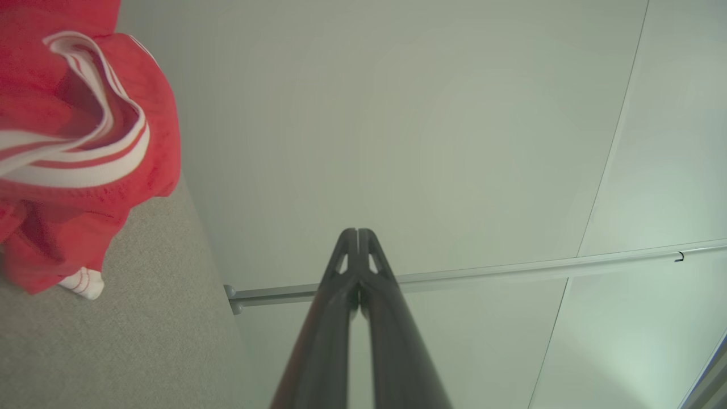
in the picture how much farther away the spot at pixel (239,271) is than the spot at pixel (437,112)
Measure in inches. Leave out the unit.
5.8
I need to know which of the spot at pixel (334,97) and the spot at pixel (164,163) is farther from the camera.
spot at pixel (334,97)
Which is farther from the spot the photo was taken from, the spot at pixel (142,26) or the spot at pixel (493,153)?
spot at pixel (493,153)
Q: distance between the spot at pixel (142,26) and the spot at pixel (164,163), in inches? Leave out the unit.
20.6
Give me the range from the camera to the spot at pixel (79,338). Measure in inches. Leave out the unit.
7.0
Estimate how far the spot at pixel (437,112) lies from the spot at pixel (239,271) in the physical scene. Measure in inches. Leave out the unit.
24.6
